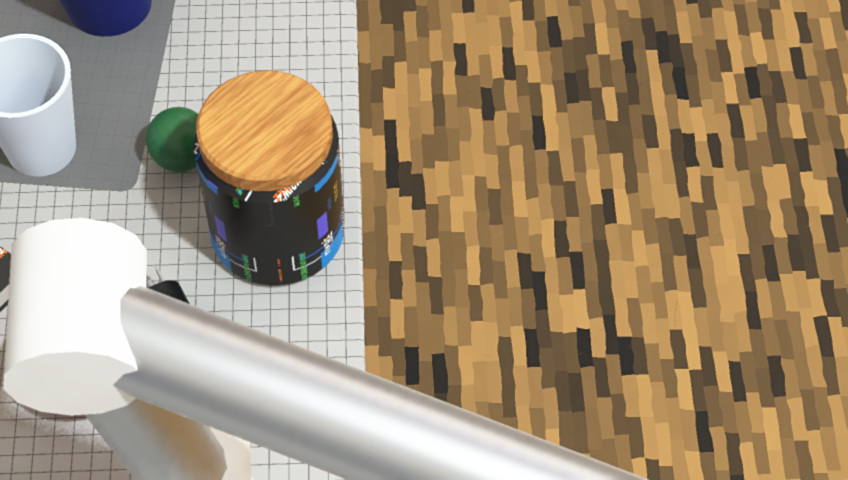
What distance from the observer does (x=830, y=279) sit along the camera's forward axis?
205.9 cm

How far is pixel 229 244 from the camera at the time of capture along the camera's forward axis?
1.065 meters

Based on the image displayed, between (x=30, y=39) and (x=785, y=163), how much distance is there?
1258mm

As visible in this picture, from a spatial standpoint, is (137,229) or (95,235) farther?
(137,229)

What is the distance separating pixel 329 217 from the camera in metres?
1.059

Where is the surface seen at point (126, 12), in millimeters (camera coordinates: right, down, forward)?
(-203, -155, 1182)

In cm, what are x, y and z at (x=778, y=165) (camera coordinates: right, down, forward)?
(43.9, -9.2, 214.5)

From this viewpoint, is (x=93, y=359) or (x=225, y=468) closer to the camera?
(x=93, y=359)

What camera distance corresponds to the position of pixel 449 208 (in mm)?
2110

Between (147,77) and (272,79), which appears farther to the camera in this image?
(147,77)

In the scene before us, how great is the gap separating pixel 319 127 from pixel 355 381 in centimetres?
29.9

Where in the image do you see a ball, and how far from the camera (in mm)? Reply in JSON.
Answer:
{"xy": [173, 139], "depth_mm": 1109}

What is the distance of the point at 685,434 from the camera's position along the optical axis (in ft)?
6.404

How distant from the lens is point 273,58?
119.3 centimetres

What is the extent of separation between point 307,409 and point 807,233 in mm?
1453

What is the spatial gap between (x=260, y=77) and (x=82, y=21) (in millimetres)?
214

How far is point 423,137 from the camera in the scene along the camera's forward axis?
2166 mm

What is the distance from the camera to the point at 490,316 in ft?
6.664
